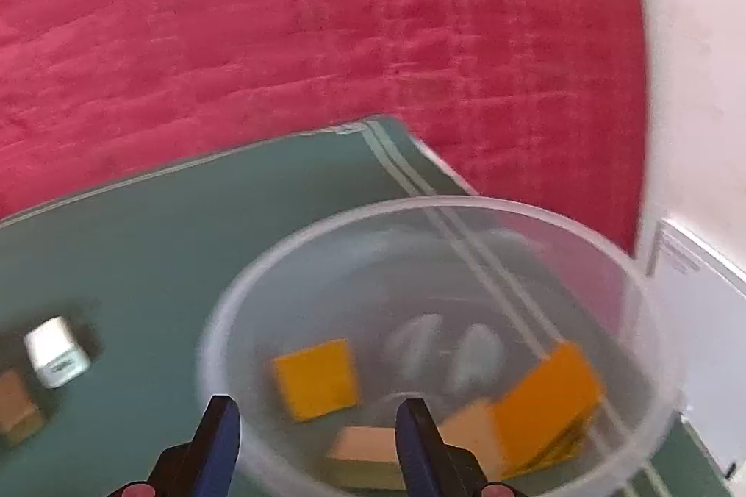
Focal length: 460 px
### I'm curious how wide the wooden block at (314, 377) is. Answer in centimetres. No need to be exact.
3 centimetres

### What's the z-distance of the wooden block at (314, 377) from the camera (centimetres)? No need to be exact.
19 centimetres

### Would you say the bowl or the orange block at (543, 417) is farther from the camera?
the bowl

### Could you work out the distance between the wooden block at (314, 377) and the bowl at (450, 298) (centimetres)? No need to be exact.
11 centimetres

